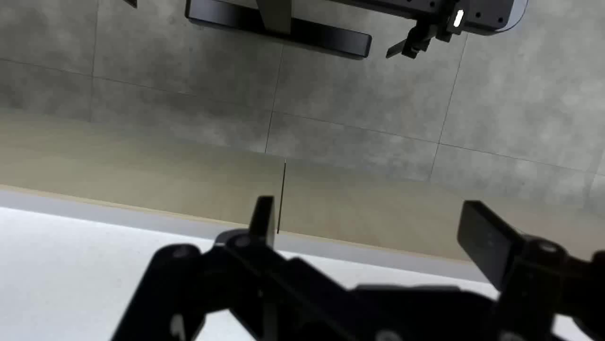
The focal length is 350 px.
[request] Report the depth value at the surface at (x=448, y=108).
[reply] ~1133 mm
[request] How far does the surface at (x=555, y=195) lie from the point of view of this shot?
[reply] ~1209 mm
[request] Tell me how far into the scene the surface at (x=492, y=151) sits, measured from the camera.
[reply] ~1167 mm
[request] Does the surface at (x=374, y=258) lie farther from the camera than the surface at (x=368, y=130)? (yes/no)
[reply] no
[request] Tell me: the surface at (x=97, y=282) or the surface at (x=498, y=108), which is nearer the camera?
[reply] the surface at (x=97, y=282)
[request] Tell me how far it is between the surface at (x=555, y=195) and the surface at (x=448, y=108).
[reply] ~501 mm
